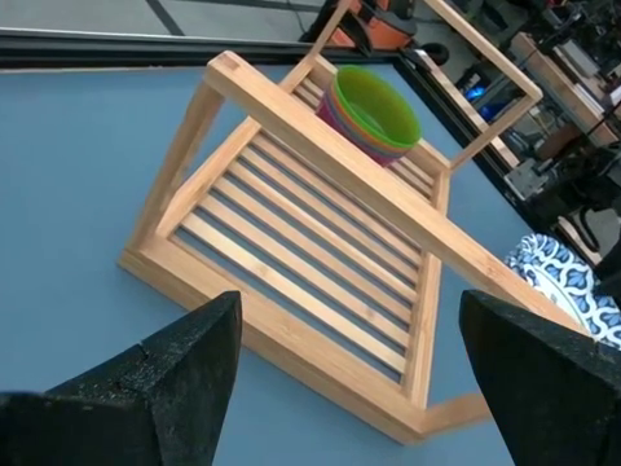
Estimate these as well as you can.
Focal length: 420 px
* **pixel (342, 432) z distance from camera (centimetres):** 29
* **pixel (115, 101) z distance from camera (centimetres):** 35
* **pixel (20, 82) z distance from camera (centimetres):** 31
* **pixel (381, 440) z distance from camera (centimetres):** 31
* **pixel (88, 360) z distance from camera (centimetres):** 23
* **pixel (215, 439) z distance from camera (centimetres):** 9
